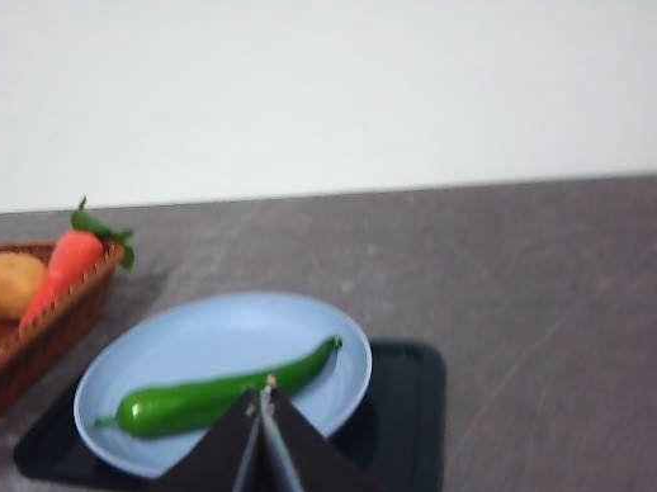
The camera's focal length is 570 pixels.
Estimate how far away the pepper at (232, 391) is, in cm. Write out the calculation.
Physical size ≈ 14.4 cm
Edges: (112, 424), (324, 366)
Apparent size = √((324 - 112)² + (424 - 366)²) = 220 px
Depth = focal length · physical size / apparent size = 570 · 14.4 / 220 = 37.3 cm
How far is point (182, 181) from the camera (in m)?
0.81
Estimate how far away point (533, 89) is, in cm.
65.6
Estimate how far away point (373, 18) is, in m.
0.66
